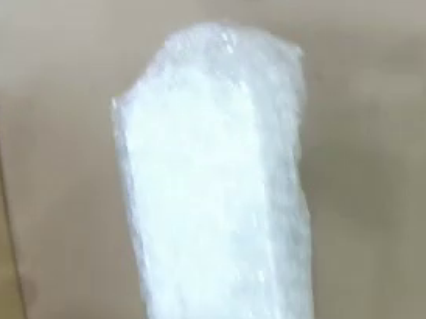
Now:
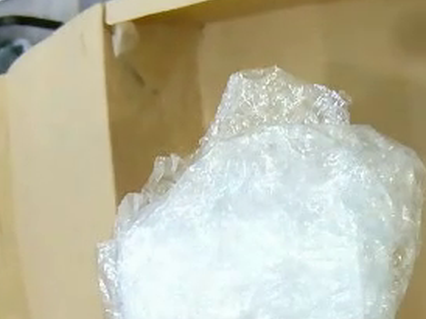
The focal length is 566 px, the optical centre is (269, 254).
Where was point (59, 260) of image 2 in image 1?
out of view
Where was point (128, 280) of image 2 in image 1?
moved
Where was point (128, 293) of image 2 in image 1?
moved
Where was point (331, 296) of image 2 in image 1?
moved
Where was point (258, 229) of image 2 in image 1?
moved
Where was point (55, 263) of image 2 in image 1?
out of view
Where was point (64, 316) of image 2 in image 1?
out of view
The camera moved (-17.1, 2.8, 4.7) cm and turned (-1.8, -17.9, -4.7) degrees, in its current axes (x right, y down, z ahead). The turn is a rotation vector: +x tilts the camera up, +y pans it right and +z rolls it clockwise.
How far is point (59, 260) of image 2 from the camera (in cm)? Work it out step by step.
Same point in image 1: out of view, so can't triangulate
Depth by eye ≈ 31.5 cm
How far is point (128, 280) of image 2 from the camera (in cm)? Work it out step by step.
Same point in image 1: it moved, so can't triangulate
Depth by eye ≈ 10.2 cm
